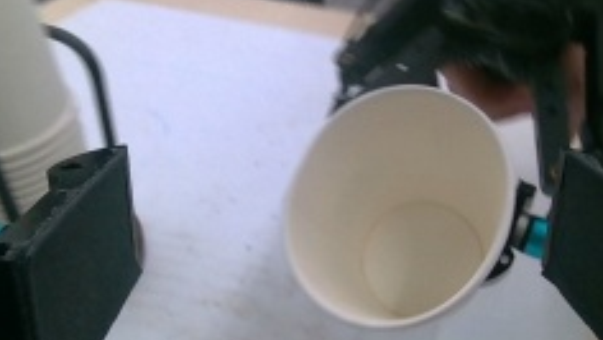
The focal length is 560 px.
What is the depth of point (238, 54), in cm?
54.0
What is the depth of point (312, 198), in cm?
18.9
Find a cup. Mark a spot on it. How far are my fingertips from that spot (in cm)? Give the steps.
Where the fingertips would meet: at (338, 210), depth ≈ 11.4 cm
Cup: at (397, 210), depth ≈ 19.5 cm
Ahead = object depth - fingertip depth = 19.5 - 11.4 = 8.1 cm
Right of the fingertips ≈ 2.7 cm
Down from the fingertips ≈ 0.5 cm
Distance = sqrt(ahead^2 + right^2 + down^2) = sqrt(8.1^2 + 2.7^2 + 0.5^2) = 8.6 cm
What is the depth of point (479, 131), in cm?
16.9
